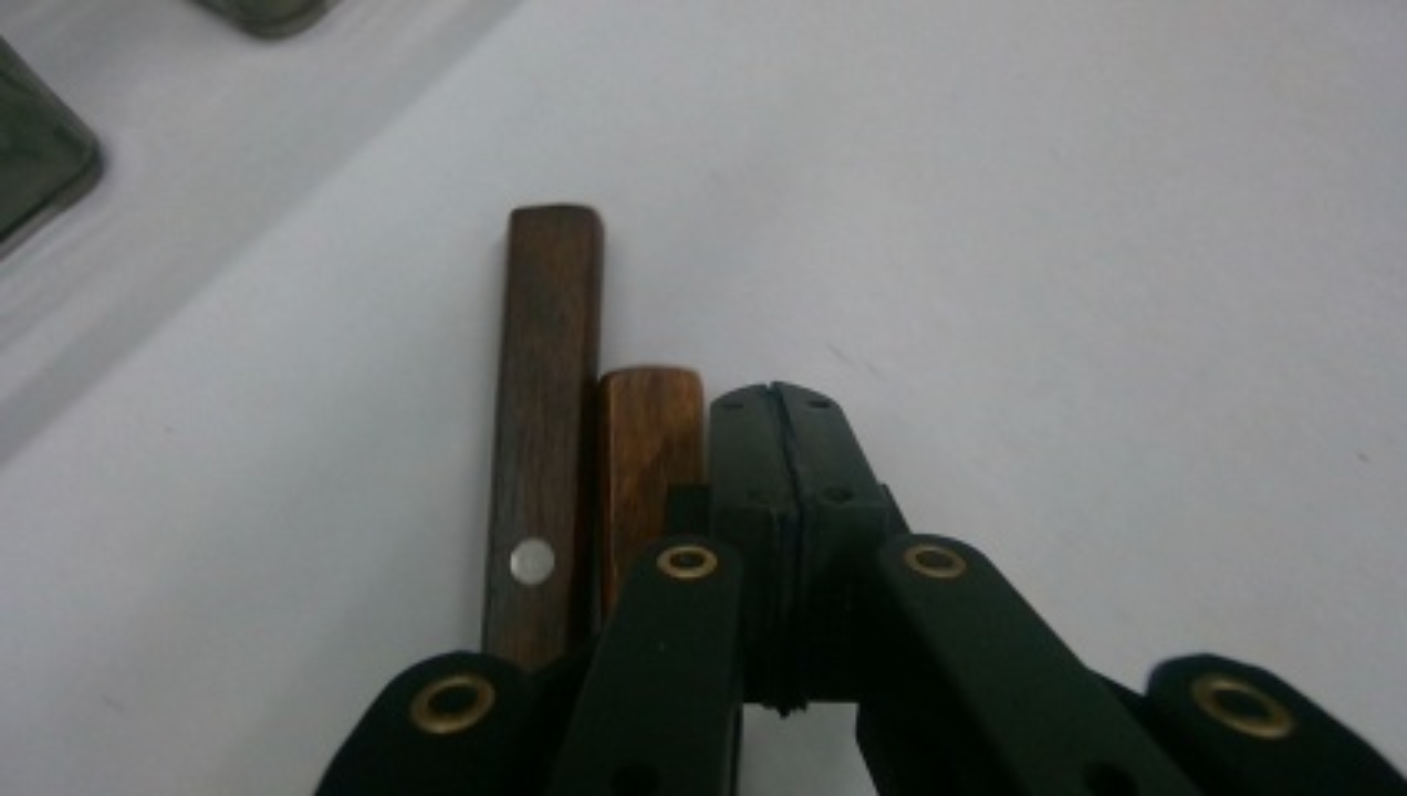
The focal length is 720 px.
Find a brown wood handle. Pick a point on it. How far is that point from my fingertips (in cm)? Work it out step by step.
Where the fingertips would meet: pixel (765, 445), depth ≈ 11.4 cm
Brown wood handle: pixel (545, 452), depth ≈ 10.5 cm
Forward = object depth - fingertip depth = 10.5 - 11.4 = -0.9 cm
Right of the fingertips ≈ -3.3 cm
Down from the fingertips ≈ 0.1 cm
Straight-line distance = sqrt(forward^2 + right^2 + down^2) = sqrt((-0.9)^2 + (-3.3)^2 + 0.1^2) = 3.4 cm
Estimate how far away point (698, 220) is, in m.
0.13
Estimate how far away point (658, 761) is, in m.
0.05
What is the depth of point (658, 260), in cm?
13.0
